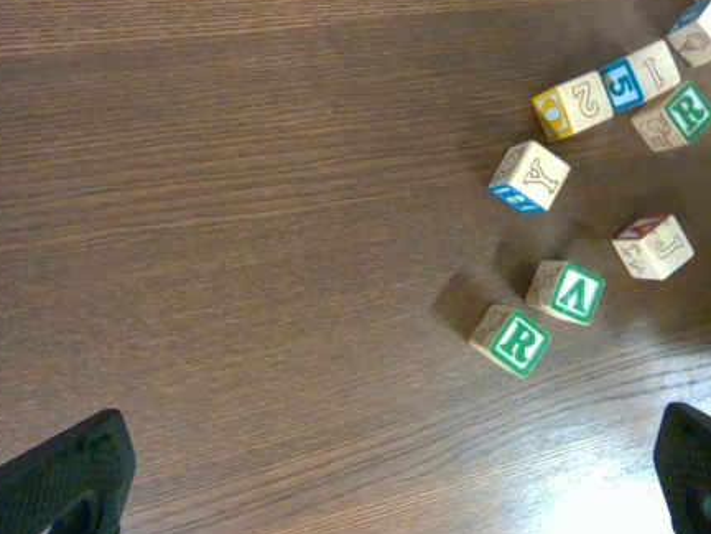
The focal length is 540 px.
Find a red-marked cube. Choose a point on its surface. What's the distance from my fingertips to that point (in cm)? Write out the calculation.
Where the fingertips would meet: pixel (392, 436), depth ≈ 9.5 cm
Red-marked cube: pixel (647, 246), depth ≈ 32.6 cm
Forward = object depth - fingertip depth = 32.6 - 9.5 = 23.1 cm
Right of the fingertips ≈ 15.4 cm
Down from the fingertips ≈ -3.4 cm
Straight-line distance = √(forward² + right² + down²) = √(23.1² + 15.4² + (-3.4)²) = 28.0 cm
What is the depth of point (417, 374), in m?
0.324
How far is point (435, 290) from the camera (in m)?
0.326
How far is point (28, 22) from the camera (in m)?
0.276
